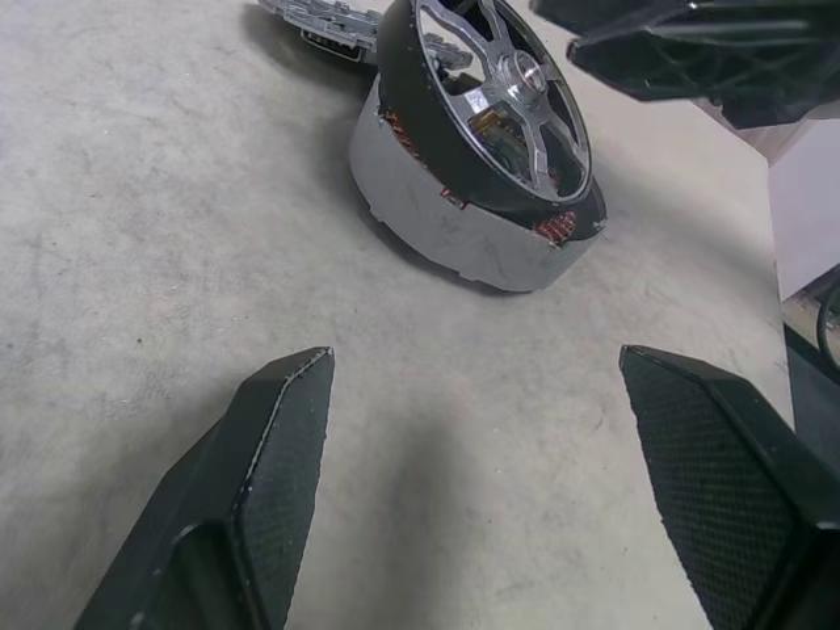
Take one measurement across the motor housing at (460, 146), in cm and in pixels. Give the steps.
Real size ≈ 7.2 cm
Edges: (349, 146), (589, 146)
Apparent size = 589 - 349 = 240 px
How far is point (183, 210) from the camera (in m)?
0.113
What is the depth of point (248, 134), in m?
0.137
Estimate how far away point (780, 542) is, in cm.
5.7
